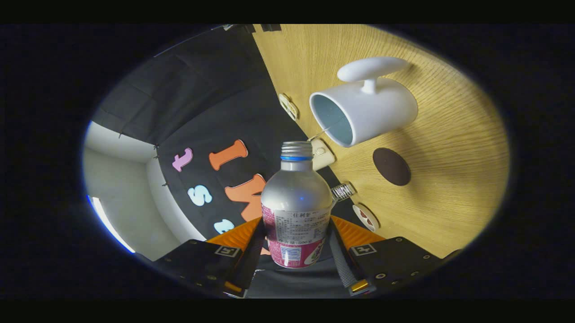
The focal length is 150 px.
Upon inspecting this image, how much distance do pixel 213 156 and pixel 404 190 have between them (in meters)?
1.001

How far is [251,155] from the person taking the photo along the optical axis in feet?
2.957

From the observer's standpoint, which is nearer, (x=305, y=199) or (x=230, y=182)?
(x=305, y=199)

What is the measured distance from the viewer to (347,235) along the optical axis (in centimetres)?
9.7

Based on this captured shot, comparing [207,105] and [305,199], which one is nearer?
[305,199]

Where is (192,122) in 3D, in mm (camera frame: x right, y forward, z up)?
(-673, 795, 356)

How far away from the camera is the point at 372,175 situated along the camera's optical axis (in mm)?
306

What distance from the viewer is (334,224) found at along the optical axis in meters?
0.121

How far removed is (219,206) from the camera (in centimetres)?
93.6

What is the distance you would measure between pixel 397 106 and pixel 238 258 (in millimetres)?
166

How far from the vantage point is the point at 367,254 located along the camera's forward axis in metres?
0.062

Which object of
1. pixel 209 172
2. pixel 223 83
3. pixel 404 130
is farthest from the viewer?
pixel 209 172

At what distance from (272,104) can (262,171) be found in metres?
0.490

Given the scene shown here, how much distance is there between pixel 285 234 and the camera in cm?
10.8

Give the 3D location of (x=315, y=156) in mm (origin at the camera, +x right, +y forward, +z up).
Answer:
(84, 494, 44)

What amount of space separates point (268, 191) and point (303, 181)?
29mm

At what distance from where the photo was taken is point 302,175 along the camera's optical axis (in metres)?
0.114
